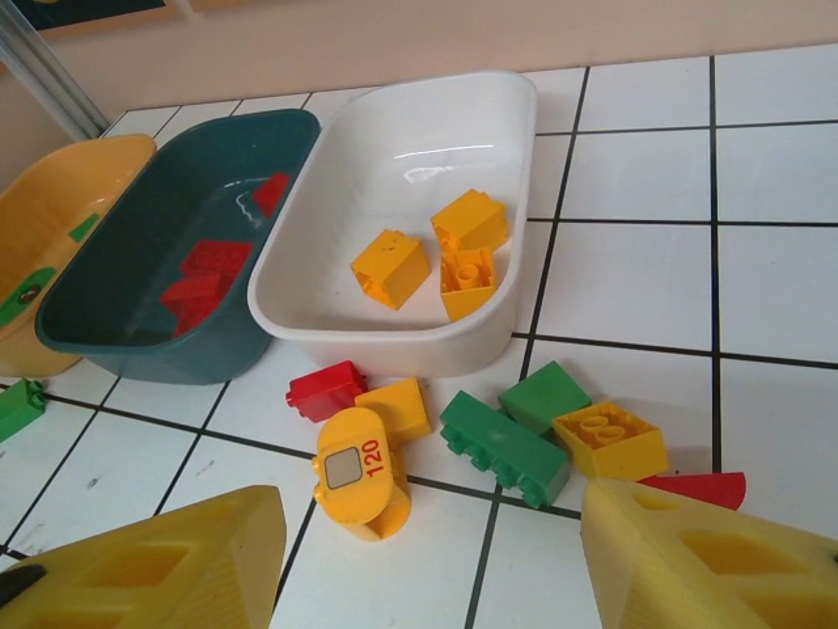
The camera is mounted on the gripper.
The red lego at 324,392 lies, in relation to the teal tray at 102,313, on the right side of it in the image.
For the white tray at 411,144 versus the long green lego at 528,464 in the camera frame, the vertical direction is up.
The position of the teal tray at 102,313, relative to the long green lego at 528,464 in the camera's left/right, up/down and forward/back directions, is 294 mm to the left, 72 mm up and 156 mm forward.
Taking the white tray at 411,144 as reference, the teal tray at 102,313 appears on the left side in the photo.
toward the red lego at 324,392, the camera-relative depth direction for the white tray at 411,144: closer
